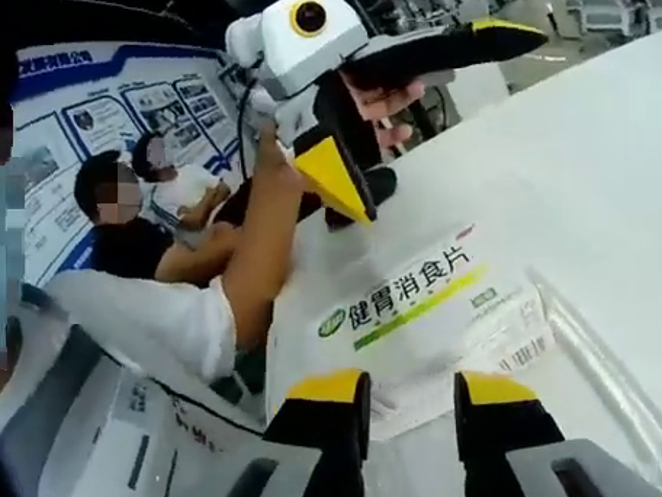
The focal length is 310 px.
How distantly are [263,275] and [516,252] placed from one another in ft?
0.862

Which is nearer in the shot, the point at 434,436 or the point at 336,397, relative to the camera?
the point at 336,397

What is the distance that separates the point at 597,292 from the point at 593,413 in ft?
0.248

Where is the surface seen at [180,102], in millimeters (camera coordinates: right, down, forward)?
(-1617, -1405, 2622)

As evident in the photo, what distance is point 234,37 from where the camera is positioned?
168 mm

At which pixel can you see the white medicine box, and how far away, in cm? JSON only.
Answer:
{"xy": [421, 304], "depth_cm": 13.7}

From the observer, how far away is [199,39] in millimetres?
3112

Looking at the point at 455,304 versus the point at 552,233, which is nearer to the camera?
the point at 455,304

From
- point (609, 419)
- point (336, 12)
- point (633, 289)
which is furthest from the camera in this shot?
point (336, 12)

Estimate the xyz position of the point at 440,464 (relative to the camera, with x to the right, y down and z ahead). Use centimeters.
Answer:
(5.0, 11.8, 12.9)

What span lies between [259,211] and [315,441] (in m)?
0.284

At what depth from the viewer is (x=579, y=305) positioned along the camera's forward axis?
0.134 m

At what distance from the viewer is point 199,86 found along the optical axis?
2.988 metres

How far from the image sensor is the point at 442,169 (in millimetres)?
336

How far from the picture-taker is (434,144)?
39.9cm

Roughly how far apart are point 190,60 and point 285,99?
12.741 feet

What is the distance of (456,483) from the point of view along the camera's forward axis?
116 mm

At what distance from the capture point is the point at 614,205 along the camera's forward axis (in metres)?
0.154
